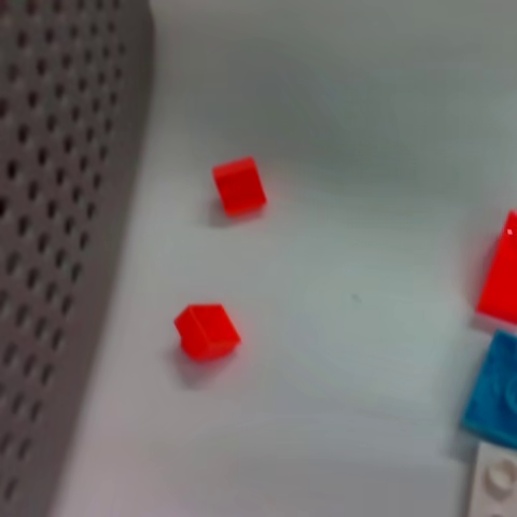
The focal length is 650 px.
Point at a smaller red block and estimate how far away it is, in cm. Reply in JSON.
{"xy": [238, 182], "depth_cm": 23.3}
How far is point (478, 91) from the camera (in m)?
0.258
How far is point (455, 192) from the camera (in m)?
0.242
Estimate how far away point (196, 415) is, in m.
0.216
